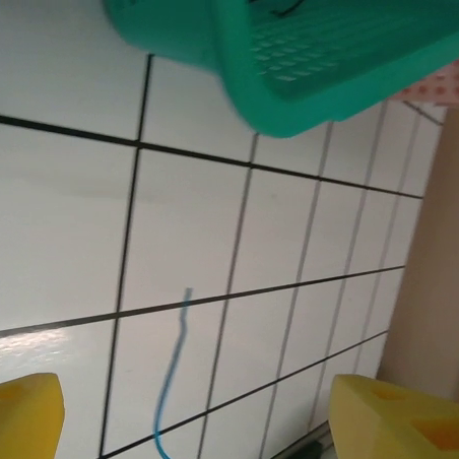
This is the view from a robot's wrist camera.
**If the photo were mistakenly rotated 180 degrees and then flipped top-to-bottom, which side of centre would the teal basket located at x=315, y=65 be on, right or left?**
Left

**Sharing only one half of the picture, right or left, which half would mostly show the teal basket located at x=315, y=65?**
Right

